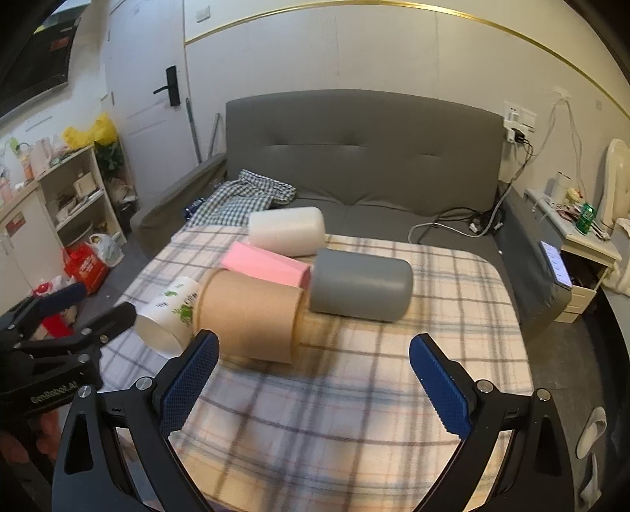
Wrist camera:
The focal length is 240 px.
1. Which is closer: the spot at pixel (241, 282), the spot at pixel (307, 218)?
Going with the spot at pixel (241, 282).
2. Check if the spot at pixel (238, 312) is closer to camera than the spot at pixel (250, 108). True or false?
true
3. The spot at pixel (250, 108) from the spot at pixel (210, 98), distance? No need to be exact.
Around 302 millimeters.
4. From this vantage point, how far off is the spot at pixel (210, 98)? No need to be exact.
It's 913 millimeters away.
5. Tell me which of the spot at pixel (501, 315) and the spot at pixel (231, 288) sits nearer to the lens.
It looks like the spot at pixel (231, 288) is nearer.
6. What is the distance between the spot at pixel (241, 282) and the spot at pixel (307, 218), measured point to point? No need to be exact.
It comes to 147 millimeters.
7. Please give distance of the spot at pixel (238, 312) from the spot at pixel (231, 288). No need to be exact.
Estimated: 24 millimeters.
